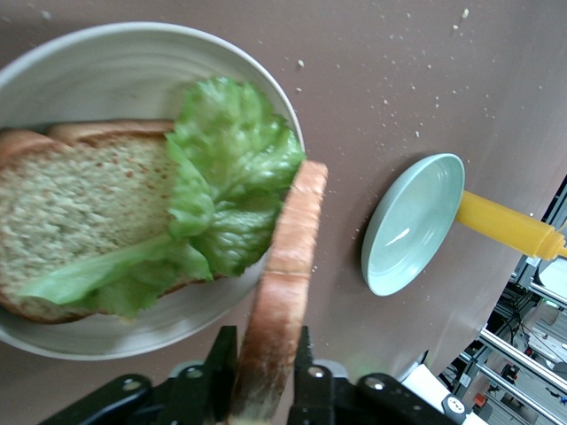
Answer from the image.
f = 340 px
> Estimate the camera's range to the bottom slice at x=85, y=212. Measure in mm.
Approximately 170 mm.
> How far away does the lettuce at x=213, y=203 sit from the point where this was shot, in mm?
It's roughly 196 mm from the lens.
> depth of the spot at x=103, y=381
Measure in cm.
25.3 cm.
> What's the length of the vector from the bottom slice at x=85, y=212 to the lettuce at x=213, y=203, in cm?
Somewhere around 6.4 cm.
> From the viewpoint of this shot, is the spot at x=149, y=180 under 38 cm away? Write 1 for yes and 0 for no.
1
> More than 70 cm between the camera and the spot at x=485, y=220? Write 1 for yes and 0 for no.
0
